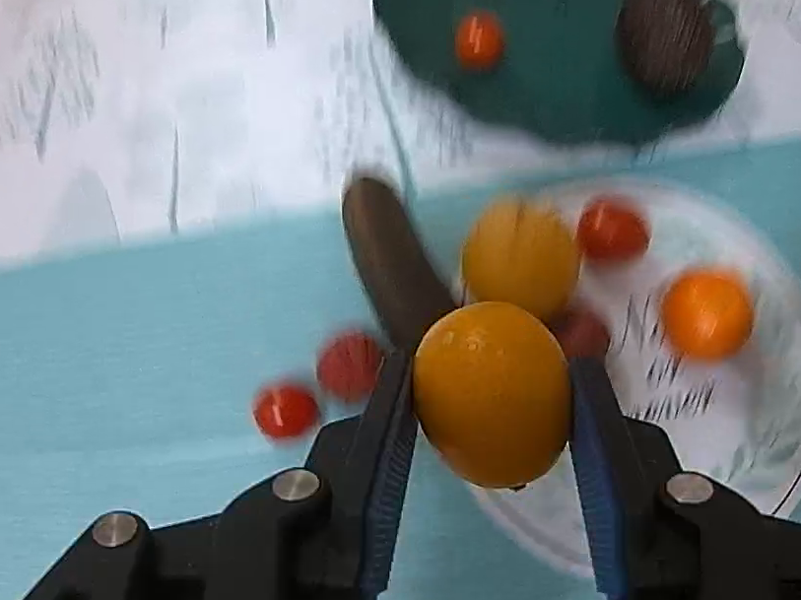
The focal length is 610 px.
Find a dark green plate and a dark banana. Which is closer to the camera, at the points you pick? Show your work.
Dark green plate: at (544, 85), depth ≈ 35.0 cm
Dark banana: at (392, 266), depth ≈ 25.5 cm
Comparison: 25.5 < 35.0
Closer: dark banana
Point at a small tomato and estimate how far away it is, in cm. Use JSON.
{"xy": [477, 36], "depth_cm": 33.7}
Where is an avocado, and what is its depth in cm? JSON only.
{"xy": [669, 36], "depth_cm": 31.9}
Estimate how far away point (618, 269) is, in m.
0.299
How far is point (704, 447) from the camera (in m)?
0.256
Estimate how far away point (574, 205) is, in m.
0.316
